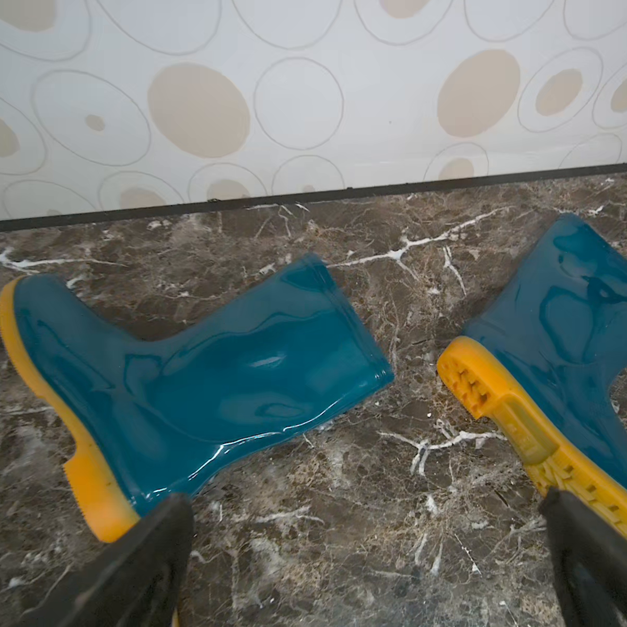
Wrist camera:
**Question:** Measure how far the boot located at x=167, y=408 is from the gripper's fingertips. Answer in centimeters. Number only.
**Answer:** 27.0

